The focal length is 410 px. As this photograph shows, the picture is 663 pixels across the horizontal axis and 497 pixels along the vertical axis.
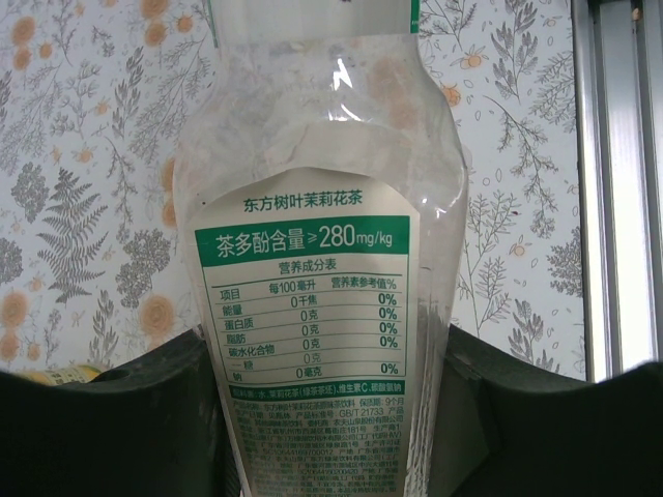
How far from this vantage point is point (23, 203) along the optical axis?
18.85 inches

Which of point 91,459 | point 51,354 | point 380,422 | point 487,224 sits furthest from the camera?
point 51,354

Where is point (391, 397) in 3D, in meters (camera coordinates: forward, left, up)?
(0.087, -0.014, -0.032)

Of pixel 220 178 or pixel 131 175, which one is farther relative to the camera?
pixel 131 175

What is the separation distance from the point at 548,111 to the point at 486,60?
0.229 ft

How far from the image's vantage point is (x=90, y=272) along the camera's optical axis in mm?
436

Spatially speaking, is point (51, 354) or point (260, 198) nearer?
point (260, 198)

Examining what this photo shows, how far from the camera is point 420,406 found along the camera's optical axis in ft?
0.294

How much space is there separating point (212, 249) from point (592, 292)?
12.57 inches

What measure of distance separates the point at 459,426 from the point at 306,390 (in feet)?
0.104

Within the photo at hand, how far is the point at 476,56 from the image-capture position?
35.4 centimetres

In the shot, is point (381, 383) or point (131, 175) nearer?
point (381, 383)

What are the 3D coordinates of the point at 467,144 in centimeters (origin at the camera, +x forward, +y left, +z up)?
(34.5, -11.9, 8.9)

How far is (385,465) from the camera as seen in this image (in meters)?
0.093

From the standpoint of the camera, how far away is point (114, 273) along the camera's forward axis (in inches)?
16.81

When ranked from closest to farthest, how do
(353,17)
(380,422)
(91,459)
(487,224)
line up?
(91,459), (353,17), (380,422), (487,224)

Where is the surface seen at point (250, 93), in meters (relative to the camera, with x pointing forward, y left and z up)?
(0.073, 0.014, 0.028)

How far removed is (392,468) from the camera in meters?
0.094

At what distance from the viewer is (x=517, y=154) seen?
33.3 cm

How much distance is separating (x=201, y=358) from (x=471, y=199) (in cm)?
30.0

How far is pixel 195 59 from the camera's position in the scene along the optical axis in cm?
43.8

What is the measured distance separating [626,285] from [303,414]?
1.017ft

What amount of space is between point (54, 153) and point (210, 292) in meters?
0.513
